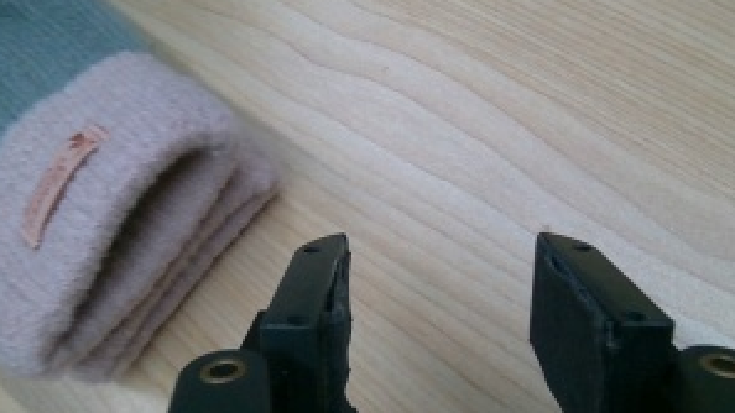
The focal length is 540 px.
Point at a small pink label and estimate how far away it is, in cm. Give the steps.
Location: (82, 144)
Endpoints: (23, 237), (95, 124)
Apparent size = sqrt((95 - 23)^2 + (237 - 124)^2) = 134 px
True size: about 3.1 cm
Depth = focal length * true size / apparent size = 540 * 3.1 / 134 = 12.5 cm
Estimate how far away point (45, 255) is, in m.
0.121
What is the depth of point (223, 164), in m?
0.136
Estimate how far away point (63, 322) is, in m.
0.117
